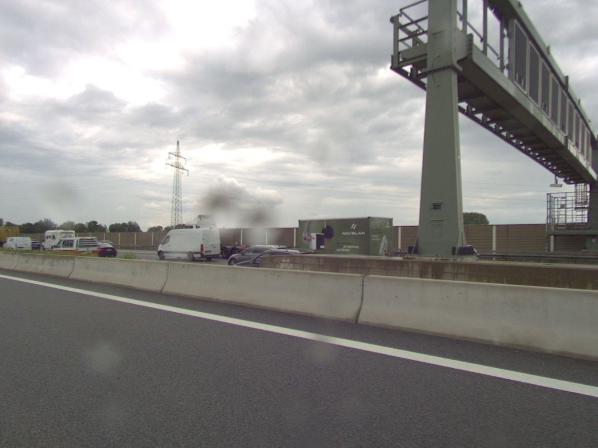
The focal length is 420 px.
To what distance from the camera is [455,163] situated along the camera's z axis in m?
8.43

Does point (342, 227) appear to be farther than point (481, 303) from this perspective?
Yes

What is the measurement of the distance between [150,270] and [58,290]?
291 cm

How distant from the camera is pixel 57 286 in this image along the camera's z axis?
13097mm

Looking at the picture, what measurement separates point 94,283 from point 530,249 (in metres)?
30.6

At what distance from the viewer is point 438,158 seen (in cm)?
864

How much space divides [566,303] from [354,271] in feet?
14.4

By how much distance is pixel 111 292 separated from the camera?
11.6 metres

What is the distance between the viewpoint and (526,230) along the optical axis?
32557 millimetres

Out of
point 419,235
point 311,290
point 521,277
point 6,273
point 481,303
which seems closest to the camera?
point 481,303

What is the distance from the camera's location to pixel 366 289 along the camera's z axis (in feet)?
23.5

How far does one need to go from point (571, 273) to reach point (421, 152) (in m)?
3.50

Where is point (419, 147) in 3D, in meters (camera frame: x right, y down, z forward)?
(2.45, -1.52, 8.70)

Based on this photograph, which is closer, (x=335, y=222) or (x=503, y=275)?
(x=503, y=275)

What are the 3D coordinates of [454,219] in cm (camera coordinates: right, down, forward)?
(304, -9, 836)

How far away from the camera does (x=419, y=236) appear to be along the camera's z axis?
8847mm

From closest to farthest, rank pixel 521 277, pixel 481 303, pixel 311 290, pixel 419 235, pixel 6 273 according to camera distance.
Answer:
pixel 481 303 → pixel 521 277 → pixel 311 290 → pixel 419 235 → pixel 6 273

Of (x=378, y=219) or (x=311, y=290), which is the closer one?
(x=311, y=290)

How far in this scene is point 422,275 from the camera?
8.14 m

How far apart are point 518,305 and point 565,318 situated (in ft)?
1.75

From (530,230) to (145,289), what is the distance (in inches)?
1191

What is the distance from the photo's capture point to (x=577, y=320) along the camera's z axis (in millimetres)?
5196

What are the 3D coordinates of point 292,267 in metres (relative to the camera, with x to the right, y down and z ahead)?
(-0.15, 1.01, 10.26)
